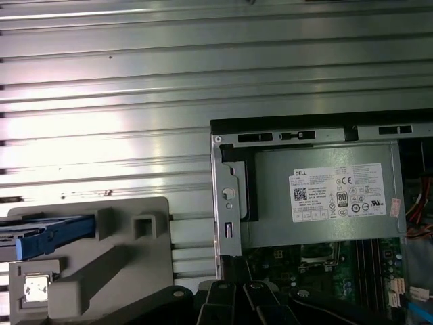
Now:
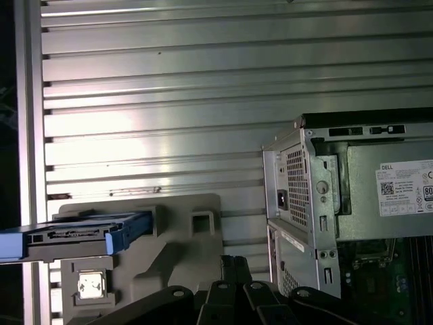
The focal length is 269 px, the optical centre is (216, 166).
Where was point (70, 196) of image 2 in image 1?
[22, 199]
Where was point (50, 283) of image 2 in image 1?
[0, 286]
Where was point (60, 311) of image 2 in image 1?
[8, 314]
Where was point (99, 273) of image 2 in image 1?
[46, 276]
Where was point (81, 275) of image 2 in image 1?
[27, 278]
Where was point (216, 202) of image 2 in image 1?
[164, 205]
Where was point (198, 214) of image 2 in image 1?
[140, 217]
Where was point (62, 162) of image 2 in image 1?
[14, 165]
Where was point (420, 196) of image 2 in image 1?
[333, 202]
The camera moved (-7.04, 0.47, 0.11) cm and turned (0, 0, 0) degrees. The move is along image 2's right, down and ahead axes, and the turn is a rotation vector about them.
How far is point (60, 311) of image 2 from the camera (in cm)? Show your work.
Same point in image 1: (8, 314)
Lens distortion: small
Without the rotation = (8, 314) rotated by (0, 0, 0) degrees = (8, 314)
Disparity in x = 8 − 60 = -52 px
Pixels from centre = 8 − 216 = -208 px
Depth = (focal length × move right − pixels from centre × move ahead) ÷ disparity = (269 × (-7.04) − (-208) × 0.11) ÷ (-52) = (-1893.76 − (-22.88)) ÷ (-52) = -1870.88 ÷ (-52) = 36.0 cm
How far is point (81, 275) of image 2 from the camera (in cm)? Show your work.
Same point in image 1: (27, 278)
Lens distortion: small
Without the rotation = (27, 278) rotated by (0, 0, 0) degrees = (27, 278)
Disparity in x = 27 − 81 = -54 px
Pixels from centre = 27 − 216 = -189 px
Depth = (focal length × move right − pixels from centre × move ahead) ÷ disparity = (269 × (-7.04) − (-189) × 0.11) ÷ (-54) = (-1893.76 − (-20.79)) ÷ (-54) = -1872.97 ÷ (-54) = 34.7 cm
